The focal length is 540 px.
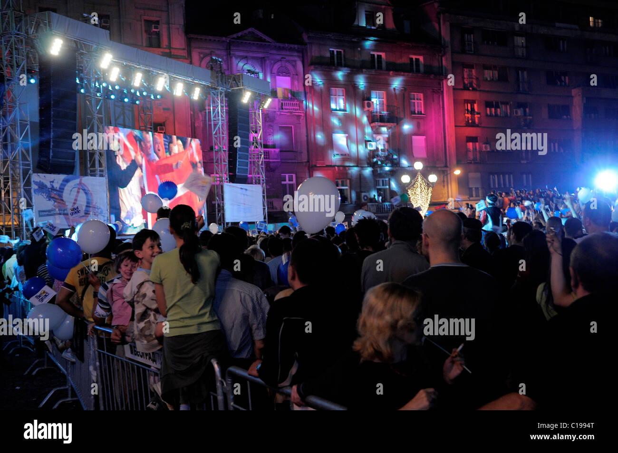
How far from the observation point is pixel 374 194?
37219mm

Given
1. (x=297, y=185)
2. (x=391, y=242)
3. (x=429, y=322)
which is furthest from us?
(x=297, y=185)

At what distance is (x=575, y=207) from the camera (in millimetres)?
20562

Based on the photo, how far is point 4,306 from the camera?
458 inches

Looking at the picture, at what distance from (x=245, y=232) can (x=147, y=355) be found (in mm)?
2163

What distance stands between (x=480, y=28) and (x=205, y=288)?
42.0 m

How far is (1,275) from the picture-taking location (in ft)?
31.3

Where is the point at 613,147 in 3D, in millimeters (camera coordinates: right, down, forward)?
(25762, -6687, 45469)

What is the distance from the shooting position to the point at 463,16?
1577 inches

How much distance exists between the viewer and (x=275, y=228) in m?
31.2

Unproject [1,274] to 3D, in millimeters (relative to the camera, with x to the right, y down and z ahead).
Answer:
(-5526, 863, 9648)

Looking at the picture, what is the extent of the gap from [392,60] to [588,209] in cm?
3472

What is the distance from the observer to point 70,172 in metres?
16.8

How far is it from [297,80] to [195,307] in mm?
32659

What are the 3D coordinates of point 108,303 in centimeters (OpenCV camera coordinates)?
(-202, 78, 540)

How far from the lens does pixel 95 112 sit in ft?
60.5

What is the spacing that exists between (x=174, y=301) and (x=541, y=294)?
3.11 meters

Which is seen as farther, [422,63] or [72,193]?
[422,63]

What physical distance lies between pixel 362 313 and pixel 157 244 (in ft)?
10.1

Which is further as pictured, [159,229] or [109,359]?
[159,229]

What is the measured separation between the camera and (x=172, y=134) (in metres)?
30.4

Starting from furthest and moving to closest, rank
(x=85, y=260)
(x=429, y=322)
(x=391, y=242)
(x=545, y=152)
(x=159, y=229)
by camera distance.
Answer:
(x=545, y=152)
(x=159, y=229)
(x=85, y=260)
(x=391, y=242)
(x=429, y=322)
